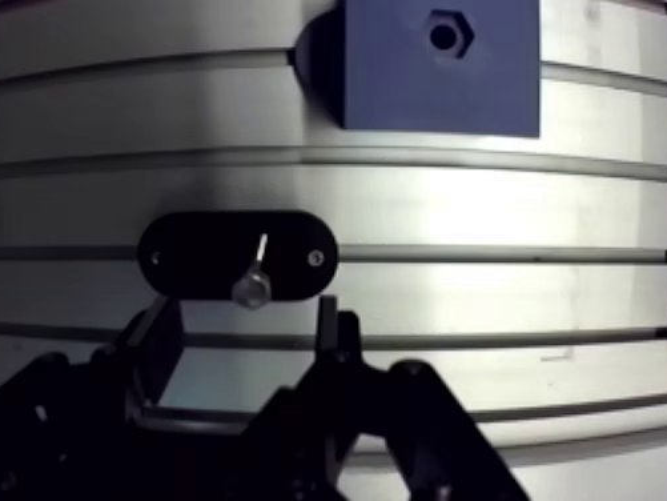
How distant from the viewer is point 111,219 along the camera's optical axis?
10.19 inches

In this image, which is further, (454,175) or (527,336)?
(527,336)

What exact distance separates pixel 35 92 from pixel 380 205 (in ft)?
0.67

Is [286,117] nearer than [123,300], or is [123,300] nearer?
[286,117]

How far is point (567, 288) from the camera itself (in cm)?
26.6

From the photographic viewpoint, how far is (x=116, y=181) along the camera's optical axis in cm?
25.4

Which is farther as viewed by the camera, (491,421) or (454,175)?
(491,421)

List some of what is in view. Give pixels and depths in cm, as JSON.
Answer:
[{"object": "blue block", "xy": [442, 81], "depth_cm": 17.5}]

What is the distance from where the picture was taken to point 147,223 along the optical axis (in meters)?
0.26

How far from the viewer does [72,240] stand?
261 mm

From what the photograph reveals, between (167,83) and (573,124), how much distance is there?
0.699 ft

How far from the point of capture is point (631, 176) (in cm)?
25.5

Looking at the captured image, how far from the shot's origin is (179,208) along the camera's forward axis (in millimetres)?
257

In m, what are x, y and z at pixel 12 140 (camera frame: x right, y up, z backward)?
(-0.185, 0.065, -0.248)

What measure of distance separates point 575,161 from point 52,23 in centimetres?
30.0

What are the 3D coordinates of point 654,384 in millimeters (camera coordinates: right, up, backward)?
(212, -87, -280)

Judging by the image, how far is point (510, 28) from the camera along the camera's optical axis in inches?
6.67

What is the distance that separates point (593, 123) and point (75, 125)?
280mm
